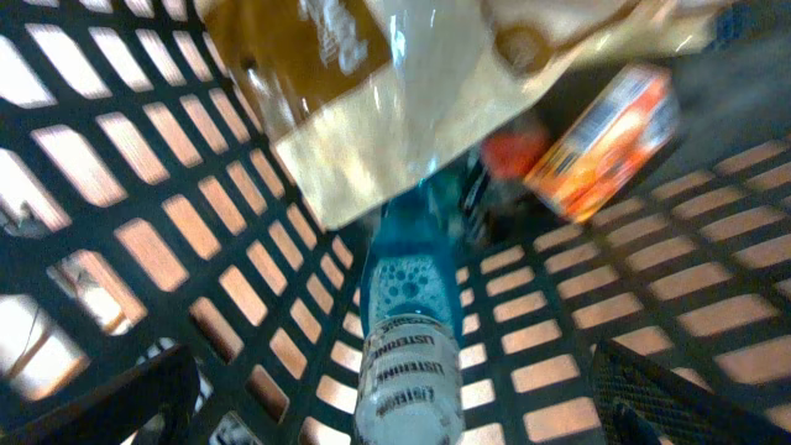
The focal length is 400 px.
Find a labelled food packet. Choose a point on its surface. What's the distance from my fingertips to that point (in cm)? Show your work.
Where the fingertips would meet: at (392, 365), depth: about 9.5 cm
Labelled food packet: at (624, 127), depth: about 21.0 cm
Ahead = object depth - fingertip depth = 21.0 - 9.5 = 11.5 cm
Right of the fingertips: about 12.1 cm
Down from the fingertips: about -8.4 cm
Straight-line distance = sqrt(ahead^2 + right^2 + down^2) = sqrt(11.5^2 + 12.1^2 + (-8.4)^2) = 18.7 cm
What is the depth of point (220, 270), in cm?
16.9
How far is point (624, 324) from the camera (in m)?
0.182
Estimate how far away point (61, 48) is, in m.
0.138
